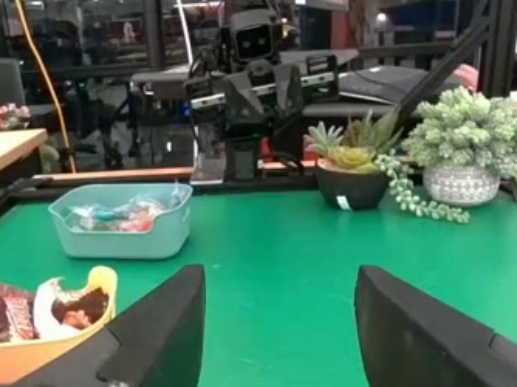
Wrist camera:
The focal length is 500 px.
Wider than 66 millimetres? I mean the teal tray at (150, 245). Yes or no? yes
